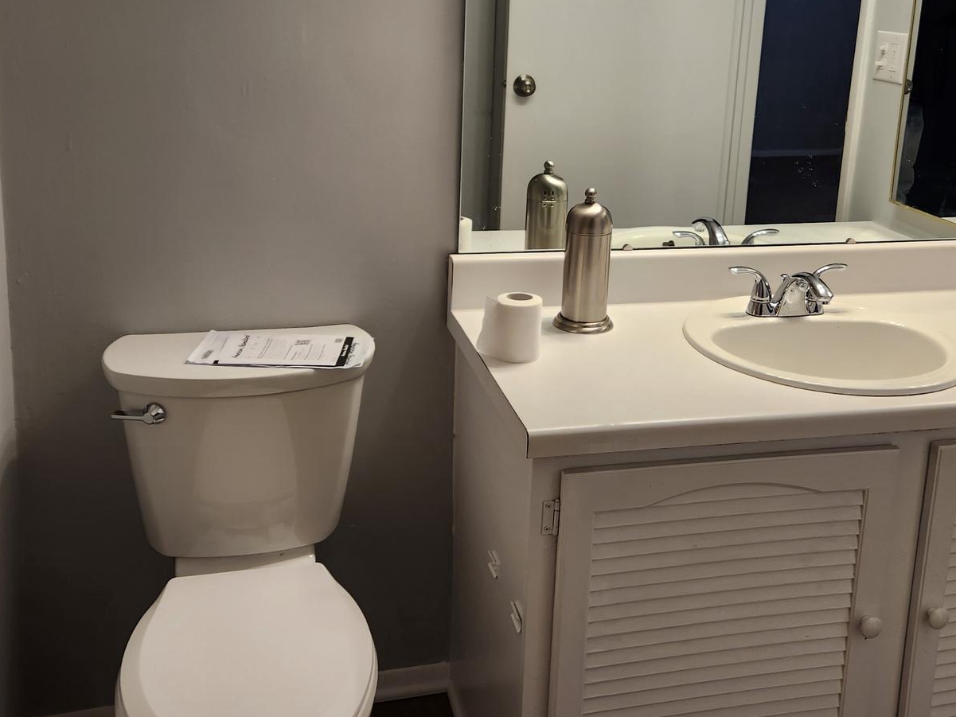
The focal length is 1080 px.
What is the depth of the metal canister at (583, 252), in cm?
190.1
